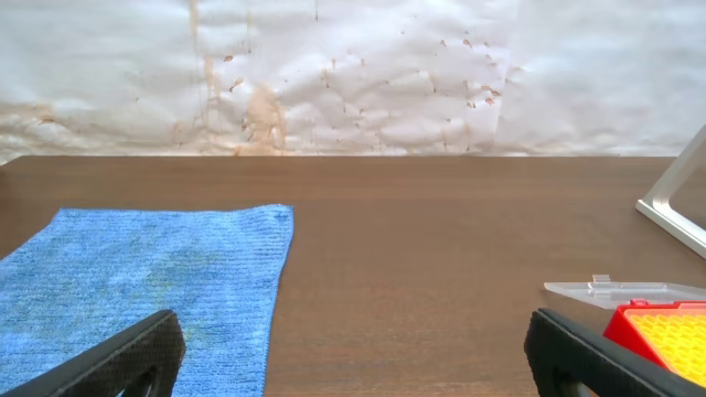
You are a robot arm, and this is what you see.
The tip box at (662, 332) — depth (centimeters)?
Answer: 23.3
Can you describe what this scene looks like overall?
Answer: A brown wood-look tabletop stands in front of a wrinkled white backdrop with brownish stains. A blue cloth lies flat on the left, while a red and yellow box with a clear lid and part of a pale metallic frame sit at the right edge. Two dark gripper fingers reach in from the bottom.
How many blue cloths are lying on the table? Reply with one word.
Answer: One
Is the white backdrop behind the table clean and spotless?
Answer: No, it has brownish stains.
